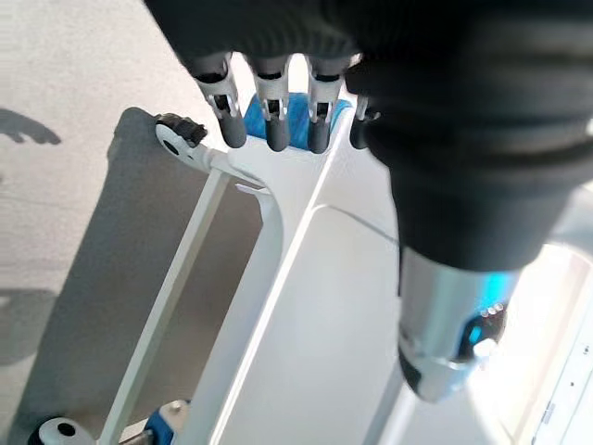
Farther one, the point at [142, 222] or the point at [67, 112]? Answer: The point at [142, 222]
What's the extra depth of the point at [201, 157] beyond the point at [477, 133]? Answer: 528 millimetres
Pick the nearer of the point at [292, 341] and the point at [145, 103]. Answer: The point at [292, 341]
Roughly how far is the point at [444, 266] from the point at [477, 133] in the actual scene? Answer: 28 millimetres
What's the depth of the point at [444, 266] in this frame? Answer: 64 millimetres
